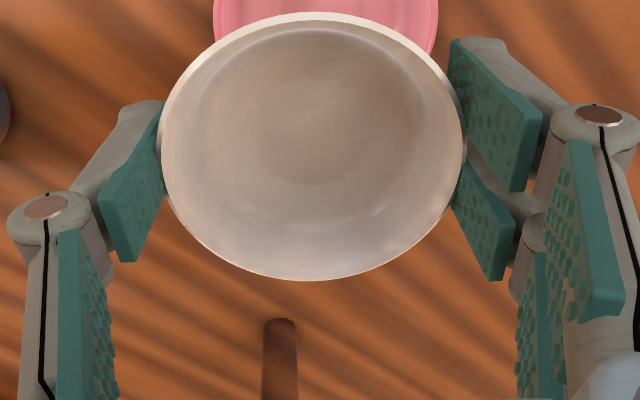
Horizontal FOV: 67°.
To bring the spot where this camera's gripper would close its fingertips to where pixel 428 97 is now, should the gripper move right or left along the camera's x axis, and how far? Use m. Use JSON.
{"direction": "right", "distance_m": 0.030}

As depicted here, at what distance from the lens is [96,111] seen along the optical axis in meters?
0.264

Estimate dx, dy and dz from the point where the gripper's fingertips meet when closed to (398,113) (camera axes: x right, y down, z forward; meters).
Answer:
(0.025, -0.010, 0.007)

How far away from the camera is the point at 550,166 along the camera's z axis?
9.0cm

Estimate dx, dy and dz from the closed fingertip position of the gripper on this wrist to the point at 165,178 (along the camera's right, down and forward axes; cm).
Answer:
(-3.7, 0.9, -0.6)

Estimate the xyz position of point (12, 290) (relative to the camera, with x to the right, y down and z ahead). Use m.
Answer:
(-0.213, 0.063, 0.333)

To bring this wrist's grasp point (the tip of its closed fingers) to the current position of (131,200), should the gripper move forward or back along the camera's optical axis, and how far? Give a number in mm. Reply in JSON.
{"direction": "back", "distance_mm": 26}

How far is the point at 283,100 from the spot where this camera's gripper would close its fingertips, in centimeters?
1.6

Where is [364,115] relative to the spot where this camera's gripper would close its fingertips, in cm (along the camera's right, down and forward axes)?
(1.5, -1.0, 1.0)

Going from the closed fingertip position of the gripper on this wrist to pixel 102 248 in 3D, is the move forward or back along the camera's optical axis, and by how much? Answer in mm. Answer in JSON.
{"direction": "back", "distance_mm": 30}

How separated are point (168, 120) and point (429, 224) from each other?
0.249 feet

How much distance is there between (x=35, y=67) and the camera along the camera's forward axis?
248mm

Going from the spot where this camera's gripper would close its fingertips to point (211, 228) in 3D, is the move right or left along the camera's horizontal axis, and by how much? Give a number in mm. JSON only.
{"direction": "left", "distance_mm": 29}

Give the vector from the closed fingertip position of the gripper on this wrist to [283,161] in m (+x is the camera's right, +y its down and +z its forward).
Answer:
(-0.009, 0.003, 0.017)

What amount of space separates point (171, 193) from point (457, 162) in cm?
7.6

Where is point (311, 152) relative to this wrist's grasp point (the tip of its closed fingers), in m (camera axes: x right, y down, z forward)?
(0.000, 0.001, 0.016)

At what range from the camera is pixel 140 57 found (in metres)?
0.249

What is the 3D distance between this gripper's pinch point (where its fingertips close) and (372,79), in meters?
0.024

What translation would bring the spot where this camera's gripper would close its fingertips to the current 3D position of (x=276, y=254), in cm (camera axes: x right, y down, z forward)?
(-1.1, 3.2, 1.9)

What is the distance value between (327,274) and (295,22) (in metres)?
0.076
